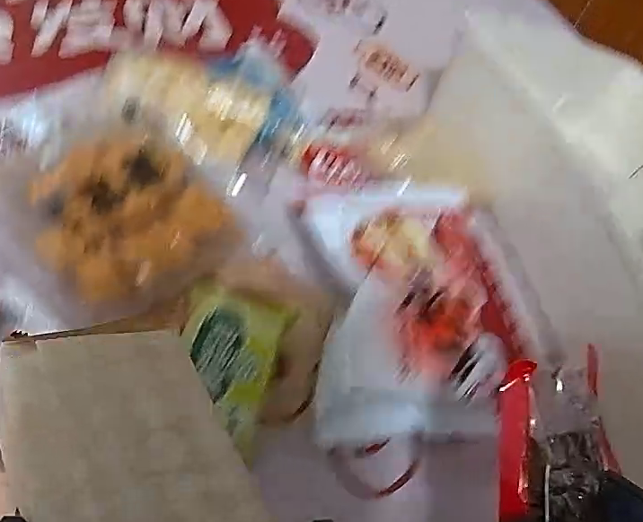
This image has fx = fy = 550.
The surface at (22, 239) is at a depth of 19.2cm.
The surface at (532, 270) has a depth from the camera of 30.9cm.
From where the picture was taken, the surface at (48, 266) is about 19.5cm away.
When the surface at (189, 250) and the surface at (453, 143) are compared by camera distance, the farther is the surface at (453, 143).
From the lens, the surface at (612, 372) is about 25.8cm away.
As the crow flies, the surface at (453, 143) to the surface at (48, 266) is 25.2cm.
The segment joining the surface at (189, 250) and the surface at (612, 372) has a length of 22.0cm.
